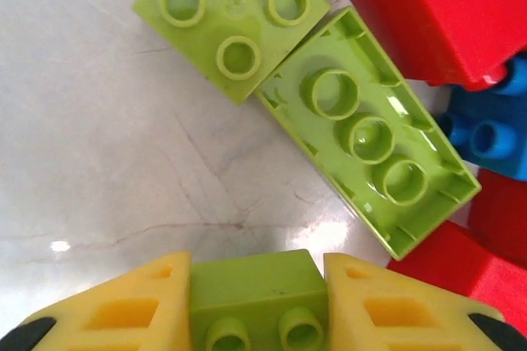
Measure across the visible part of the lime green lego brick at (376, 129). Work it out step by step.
Actual size: about 3.0 cm
Opposite edges: (325, 172), (415, 97)
Apparent size = sqrt((415 - 325)^2 + (172 - 97)^2) = 117 px
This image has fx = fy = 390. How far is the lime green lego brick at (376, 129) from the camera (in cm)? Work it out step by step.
Depth = focal length * actual size / apparent size = 390 * 3.0 / 117 = 10.0 cm
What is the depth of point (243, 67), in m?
0.086
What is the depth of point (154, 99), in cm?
10.3
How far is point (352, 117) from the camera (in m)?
0.102
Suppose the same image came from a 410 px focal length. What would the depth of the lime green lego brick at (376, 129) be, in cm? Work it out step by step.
Depth = focal length * actual size / apparent size = 410 * 3.0 / 117 = 10.5 cm
